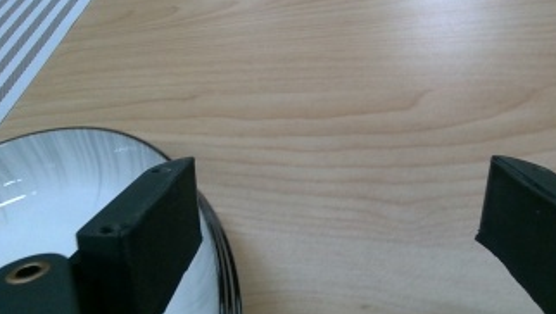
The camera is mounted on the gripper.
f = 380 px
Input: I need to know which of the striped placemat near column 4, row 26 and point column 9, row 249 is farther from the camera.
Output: striped placemat near column 4, row 26
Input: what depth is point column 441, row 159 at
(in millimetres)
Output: 167
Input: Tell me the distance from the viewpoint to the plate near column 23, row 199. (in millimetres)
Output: 180
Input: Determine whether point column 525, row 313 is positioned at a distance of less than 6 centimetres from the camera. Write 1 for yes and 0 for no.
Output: 0
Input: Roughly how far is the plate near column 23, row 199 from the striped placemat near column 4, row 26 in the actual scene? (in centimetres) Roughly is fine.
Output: 25
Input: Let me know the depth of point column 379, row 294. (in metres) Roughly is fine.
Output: 0.14
